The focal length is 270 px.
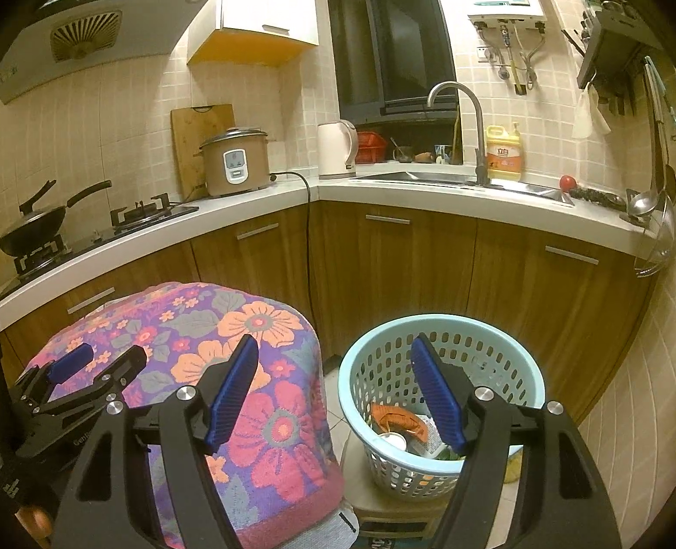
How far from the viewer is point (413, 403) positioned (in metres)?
0.463

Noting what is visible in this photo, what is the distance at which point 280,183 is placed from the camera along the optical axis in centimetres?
99.8

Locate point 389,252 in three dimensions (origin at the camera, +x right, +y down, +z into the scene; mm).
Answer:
(152, -65, 778)

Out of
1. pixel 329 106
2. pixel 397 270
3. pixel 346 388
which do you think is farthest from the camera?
pixel 329 106

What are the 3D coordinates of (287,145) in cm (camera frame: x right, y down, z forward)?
(-27.9, -71.8, 134.8)

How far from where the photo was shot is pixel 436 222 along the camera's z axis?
638mm

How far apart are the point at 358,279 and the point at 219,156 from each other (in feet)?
2.184

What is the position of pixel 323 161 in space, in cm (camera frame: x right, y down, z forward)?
(-5.8, -46.1, 102.3)

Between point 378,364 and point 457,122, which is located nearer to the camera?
point 378,364

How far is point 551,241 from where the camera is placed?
44.7 centimetres

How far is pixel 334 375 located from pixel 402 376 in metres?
0.755

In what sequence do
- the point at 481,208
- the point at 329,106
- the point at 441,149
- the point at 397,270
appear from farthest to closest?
the point at 329,106 → the point at 441,149 → the point at 397,270 → the point at 481,208

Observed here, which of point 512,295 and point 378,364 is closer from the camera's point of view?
point 378,364

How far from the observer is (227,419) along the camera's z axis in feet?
0.244

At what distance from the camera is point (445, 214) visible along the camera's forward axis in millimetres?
611

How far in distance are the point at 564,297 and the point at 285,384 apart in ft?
2.051

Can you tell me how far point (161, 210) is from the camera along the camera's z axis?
2.423ft

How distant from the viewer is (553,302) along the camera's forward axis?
0.484 meters

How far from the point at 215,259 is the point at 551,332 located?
90.2cm

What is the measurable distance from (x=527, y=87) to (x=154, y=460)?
55.20 inches

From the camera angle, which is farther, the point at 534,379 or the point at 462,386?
the point at 534,379

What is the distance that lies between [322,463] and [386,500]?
0.272m

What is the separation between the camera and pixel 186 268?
0.605 metres
